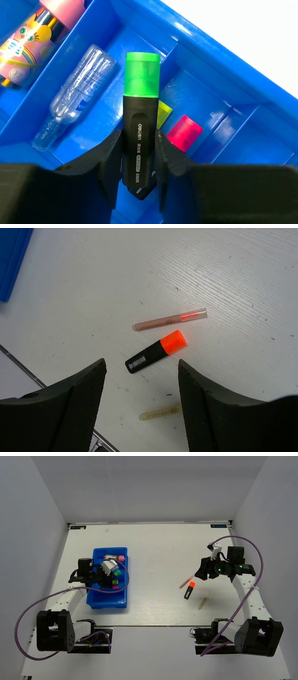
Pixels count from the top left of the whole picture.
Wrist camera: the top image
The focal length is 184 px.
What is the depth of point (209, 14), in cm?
20.6
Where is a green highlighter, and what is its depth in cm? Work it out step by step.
Position in the image: (140, 121)
Endpoints: (123, 124), (156, 126)
Size in the image = sqrt((156 - 123)**2 + (126 - 124)**2) = 33 px
Physical size ~ 2.5 cm
Distance = focal length * physical size / size in the image = 184 * 2.5 / 33 = 13.9 cm
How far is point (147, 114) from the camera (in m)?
0.134
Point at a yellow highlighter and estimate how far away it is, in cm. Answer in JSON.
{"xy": [162, 114], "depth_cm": 19.0}
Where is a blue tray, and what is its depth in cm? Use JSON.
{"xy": [223, 70], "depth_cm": 13.3}
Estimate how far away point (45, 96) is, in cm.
18.8
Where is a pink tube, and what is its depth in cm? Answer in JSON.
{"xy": [38, 38], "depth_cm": 18.5}
